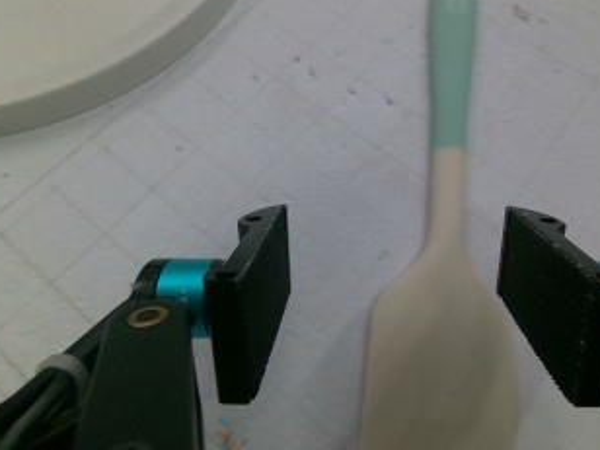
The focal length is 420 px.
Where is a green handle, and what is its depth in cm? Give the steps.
Location: (452, 6)
Opposite edges: (430, 65), (473, 66)
Apparent span = sqrt((473 - 430)**2 + (66 - 65)**2) = 43 px
Real span ~ 1.6 cm
Distance = focal length * real span / apparent span = 420 * 1.6 / 43 = 15.6 cm
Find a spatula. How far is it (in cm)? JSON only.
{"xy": [441, 394], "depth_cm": 11.6}
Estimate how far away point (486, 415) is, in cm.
11.4
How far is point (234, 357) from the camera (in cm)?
7.0
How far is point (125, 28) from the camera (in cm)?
14.8
